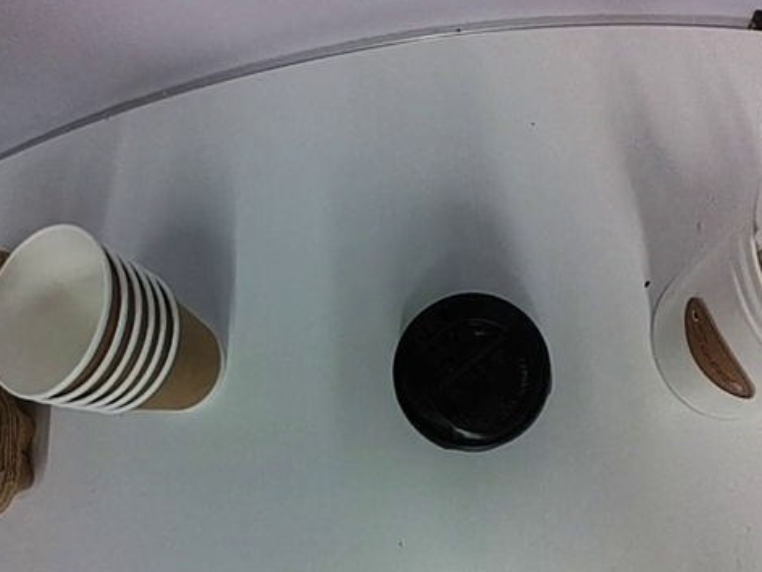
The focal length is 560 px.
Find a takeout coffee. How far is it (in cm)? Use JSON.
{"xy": [472, 370], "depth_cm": 30.2}
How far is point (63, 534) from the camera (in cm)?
38.8
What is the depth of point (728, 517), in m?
0.295
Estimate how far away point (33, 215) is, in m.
0.462
